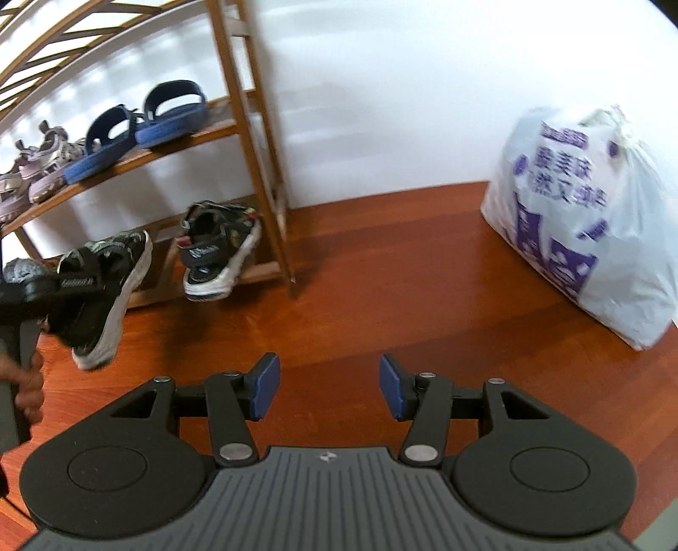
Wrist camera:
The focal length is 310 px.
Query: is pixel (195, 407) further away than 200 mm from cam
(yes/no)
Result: No.
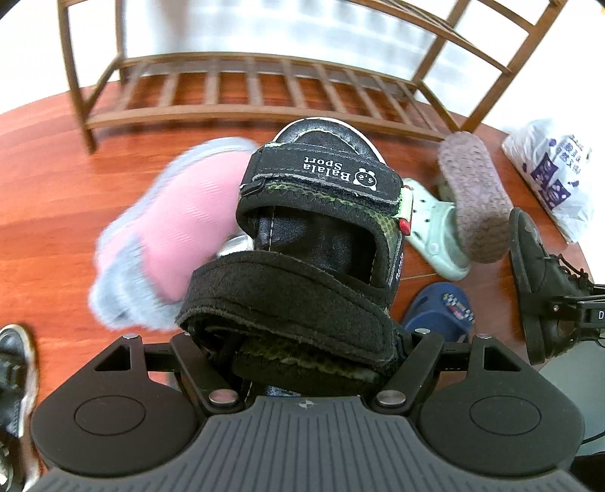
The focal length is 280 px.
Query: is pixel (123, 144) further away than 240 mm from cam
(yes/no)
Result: Yes.
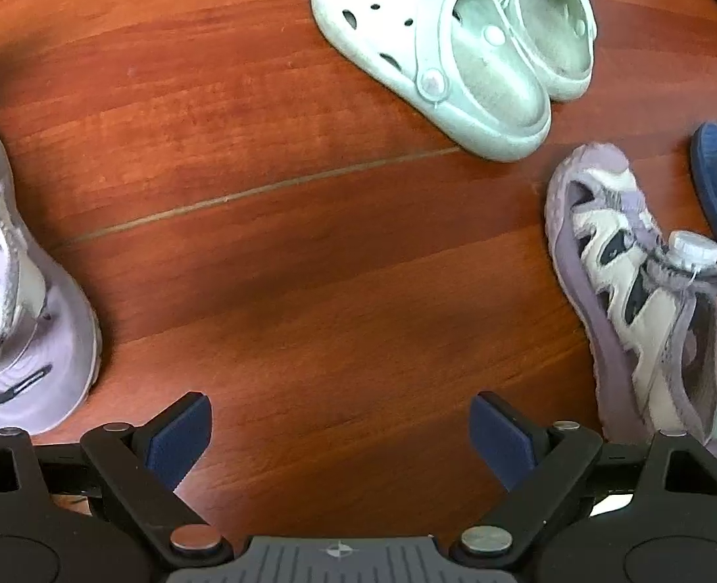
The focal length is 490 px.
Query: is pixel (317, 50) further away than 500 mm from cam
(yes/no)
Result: No.
